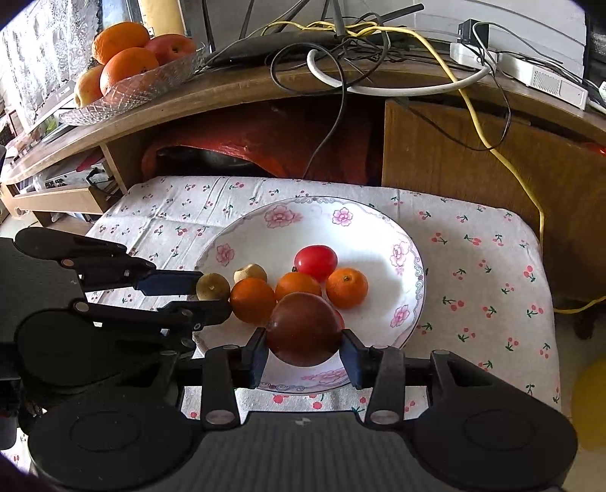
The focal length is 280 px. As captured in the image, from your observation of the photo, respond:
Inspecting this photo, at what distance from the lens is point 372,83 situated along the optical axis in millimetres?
206

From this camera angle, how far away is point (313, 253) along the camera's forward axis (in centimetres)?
21.9

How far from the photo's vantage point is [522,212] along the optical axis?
24.5 cm

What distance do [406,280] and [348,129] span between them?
1.039 feet

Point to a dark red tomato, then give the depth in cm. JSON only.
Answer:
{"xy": [303, 328], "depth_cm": 13.2}

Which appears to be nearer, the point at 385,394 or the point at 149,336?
the point at 385,394

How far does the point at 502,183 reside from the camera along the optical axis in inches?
9.27

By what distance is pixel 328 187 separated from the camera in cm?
30.3

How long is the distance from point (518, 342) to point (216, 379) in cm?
21.6

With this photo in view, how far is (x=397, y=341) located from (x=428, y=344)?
1.79 inches

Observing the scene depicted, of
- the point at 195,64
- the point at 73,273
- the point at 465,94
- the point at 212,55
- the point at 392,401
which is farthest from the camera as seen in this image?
the point at 212,55

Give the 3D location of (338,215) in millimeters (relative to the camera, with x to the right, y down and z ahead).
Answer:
(32, -48, 257)

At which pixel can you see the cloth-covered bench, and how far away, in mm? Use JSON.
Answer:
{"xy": [485, 273], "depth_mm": 213}

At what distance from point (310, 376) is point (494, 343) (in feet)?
0.47

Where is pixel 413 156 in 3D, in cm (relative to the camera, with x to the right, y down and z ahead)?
(11.3, -11.5, 26.0)

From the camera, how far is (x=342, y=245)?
0.821 feet

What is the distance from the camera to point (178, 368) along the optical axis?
0.08 meters

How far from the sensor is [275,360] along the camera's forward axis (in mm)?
189

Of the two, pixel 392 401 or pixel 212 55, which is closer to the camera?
pixel 392 401
